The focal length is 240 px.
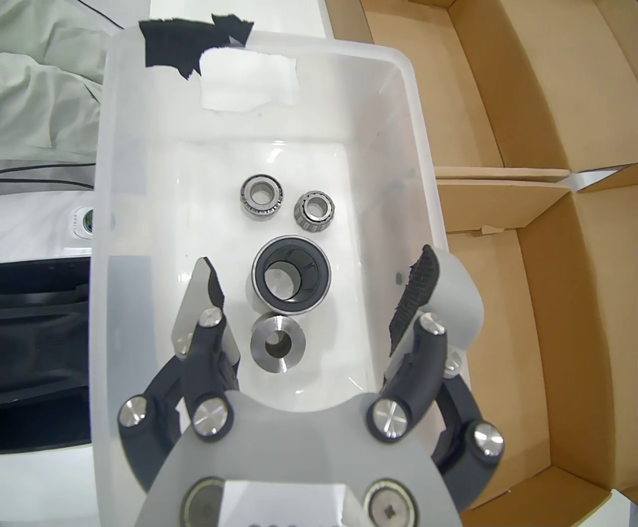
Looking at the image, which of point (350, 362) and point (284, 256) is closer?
point (284, 256)

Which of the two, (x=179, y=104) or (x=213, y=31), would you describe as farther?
(x=179, y=104)

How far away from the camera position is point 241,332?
0.678 feet

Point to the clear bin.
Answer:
[418, 131]

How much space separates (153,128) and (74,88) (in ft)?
1.21

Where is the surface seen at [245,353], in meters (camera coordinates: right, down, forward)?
(-0.054, 0.087, 0.204)

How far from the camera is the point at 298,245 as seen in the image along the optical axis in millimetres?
163

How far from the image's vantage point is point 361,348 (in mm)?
223

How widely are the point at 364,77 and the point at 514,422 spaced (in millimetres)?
375

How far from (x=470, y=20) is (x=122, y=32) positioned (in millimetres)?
426

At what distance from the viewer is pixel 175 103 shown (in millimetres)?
185

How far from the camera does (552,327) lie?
0.808 ft

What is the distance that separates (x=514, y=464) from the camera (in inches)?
9.02

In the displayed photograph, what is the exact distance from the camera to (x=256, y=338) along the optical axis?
0.532 feet

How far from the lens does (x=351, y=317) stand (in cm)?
22.6

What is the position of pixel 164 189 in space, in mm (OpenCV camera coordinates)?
(-129, -56, 213)

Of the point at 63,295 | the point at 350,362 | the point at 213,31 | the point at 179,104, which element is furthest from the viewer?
the point at 63,295

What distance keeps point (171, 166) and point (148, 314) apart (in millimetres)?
133
